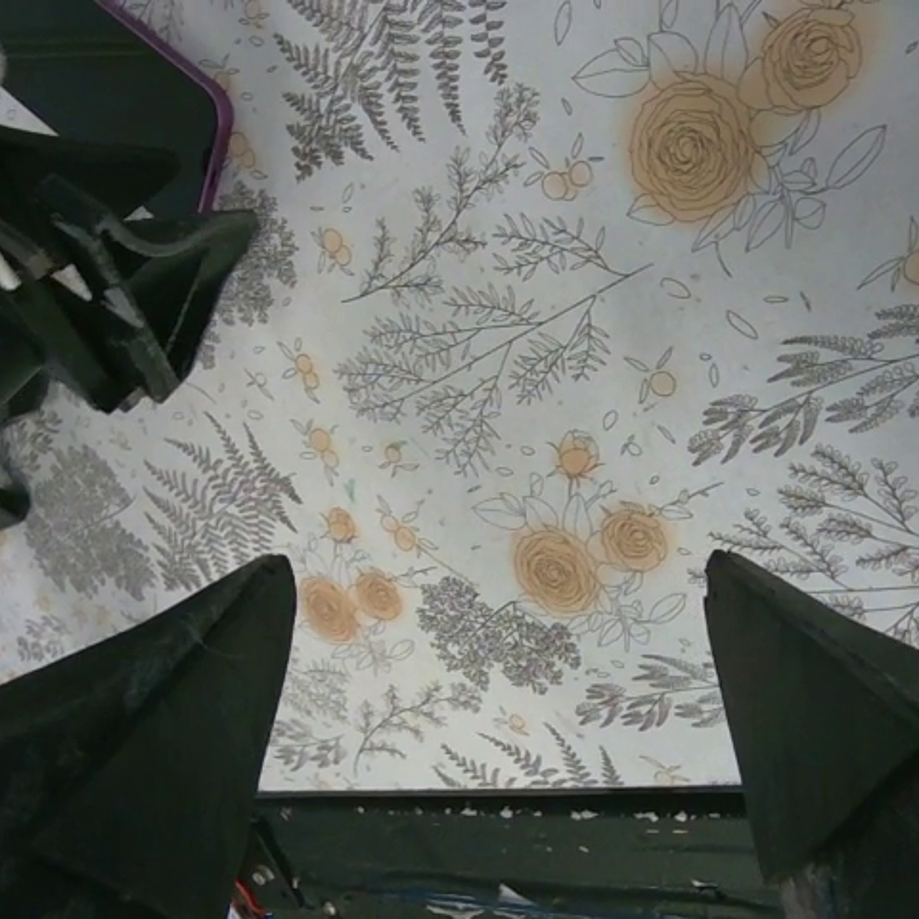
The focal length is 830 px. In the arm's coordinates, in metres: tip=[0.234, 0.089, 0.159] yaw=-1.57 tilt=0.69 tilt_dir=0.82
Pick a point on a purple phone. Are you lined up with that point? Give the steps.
Purple phone: at (96, 75)
Going straight down, the gripper lands at: (744, 355)
Offset right in the image ≈ -0.293 m
Offset up in the image ≈ 0.088 m
Image right, in the arm's axes = (cos(yaw), sin(yaw)) = (cos(-1.57), sin(-1.57)) = (0.001, -1.000)
Image up, in the arm's axes = (-sin(yaw), cos(yaw)) = (1.000, 0.001)
Move = offset right * image right + offset up * image up = -0.293 * (0.001, -1.000) + 0.088 * (1.000, 0.001) = (0.088, 0.293) m
Target = tip + move = (0.234, 0.089) + (0.088, 0.293) = (0.322, 0.382) m
Distance to move = sqrt(0.088^2 + 0.293^2) = 0.306 m
Lined up (within 0.02 m)? 0.306 >= 0.02, so no
